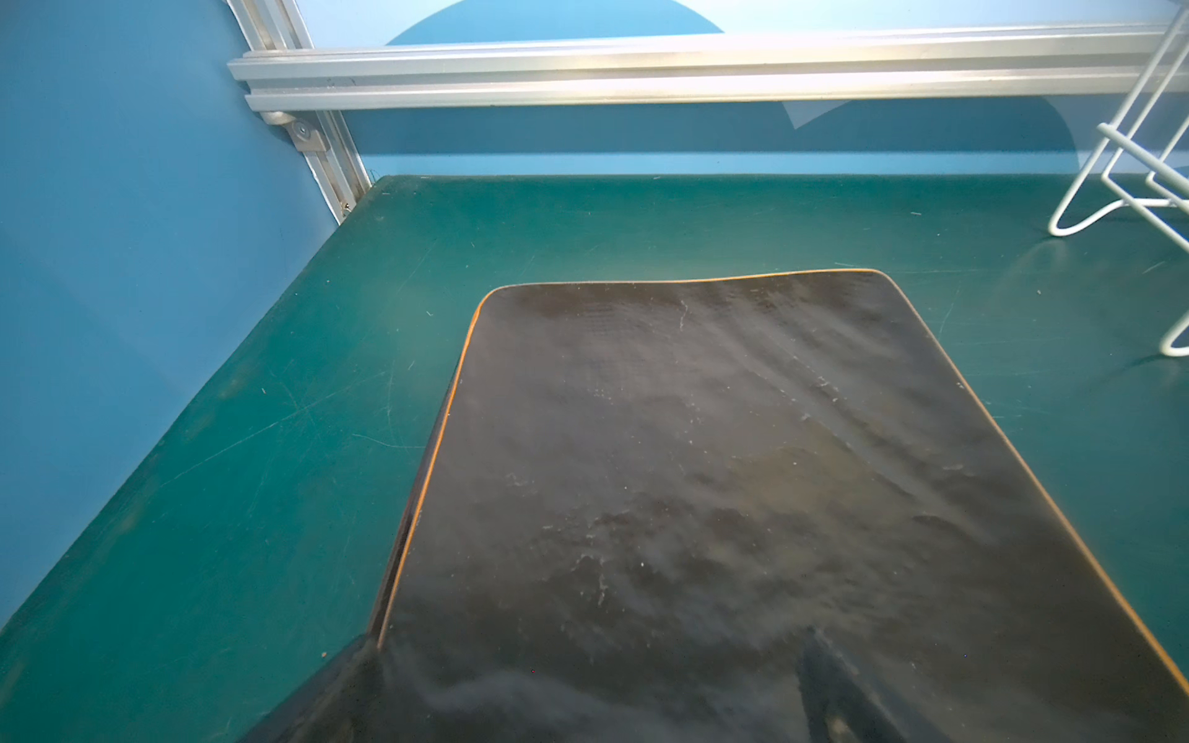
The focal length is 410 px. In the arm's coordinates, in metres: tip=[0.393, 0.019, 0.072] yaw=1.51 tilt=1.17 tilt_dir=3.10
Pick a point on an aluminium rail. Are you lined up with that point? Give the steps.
Aluminium rail: at (643, 64)
Going straight down, the gripper lands at: (586, 680)
Gap right in the picture ≈ 0.045 m
Gap up in the picture ≈ 0.333 m
Picture right, in the arm's axes = (cos(yaw), sin(yaw)) = (cos(1.51), sin(1.51)) = (0.061, 0.998)
Picture up, in the arm's axes = (-sin(yaw), cos(yaw)) = (-0.998, 0.061)
Move = gap right × picture right + gap up × picture up = 0.045 × (0.061, 0.998) + 0.333 × (-0.998, 0.061) = (-0.330, 0.065) m
Goal = tip + move = (0.393, 0.019) + (-0.330, 0.065) = (0.063, 0.084) m
Length of the move = √((-0.330)² + 0.065²) = 0.336 m
Lined up (within 0.02 m)? 0.336 ≥ 0.02, so no
